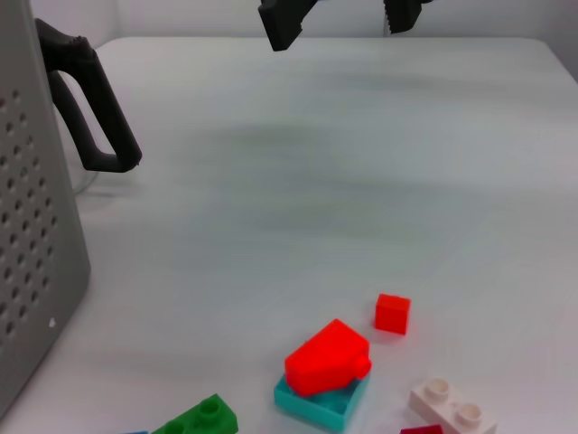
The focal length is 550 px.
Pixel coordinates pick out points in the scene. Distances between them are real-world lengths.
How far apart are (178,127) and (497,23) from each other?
0.465m

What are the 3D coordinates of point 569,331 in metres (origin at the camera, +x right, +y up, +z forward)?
(0.137, -0.053, 0.266)

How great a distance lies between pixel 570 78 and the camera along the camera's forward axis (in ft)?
1.883

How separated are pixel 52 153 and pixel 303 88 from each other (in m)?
0.367

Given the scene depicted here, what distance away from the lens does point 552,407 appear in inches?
9.06

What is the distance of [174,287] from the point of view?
307mm

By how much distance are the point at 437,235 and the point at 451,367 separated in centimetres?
10.8

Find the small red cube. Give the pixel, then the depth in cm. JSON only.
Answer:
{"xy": [393, 313], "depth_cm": 26.6}

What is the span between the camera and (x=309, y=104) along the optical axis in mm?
538

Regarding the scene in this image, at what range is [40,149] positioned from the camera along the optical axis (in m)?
0.243

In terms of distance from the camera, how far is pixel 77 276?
0.281 meters

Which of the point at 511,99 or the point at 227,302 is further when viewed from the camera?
the point at 511,99

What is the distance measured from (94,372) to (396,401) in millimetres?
137

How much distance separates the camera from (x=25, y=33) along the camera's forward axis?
22.9 centimetres

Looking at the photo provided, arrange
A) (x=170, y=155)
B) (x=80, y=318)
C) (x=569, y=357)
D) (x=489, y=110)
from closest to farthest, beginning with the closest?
(x=569, y=357) → (x=80, y=318) → (x=170, y=155) → (x=489, y=110)

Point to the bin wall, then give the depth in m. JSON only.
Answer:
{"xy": [27, 227], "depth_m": 0.236}

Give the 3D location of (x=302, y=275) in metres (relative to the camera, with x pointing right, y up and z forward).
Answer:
(0.011, -0.031, 0.311)

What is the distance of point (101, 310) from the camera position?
0.293m

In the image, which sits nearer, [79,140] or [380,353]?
[380,353]
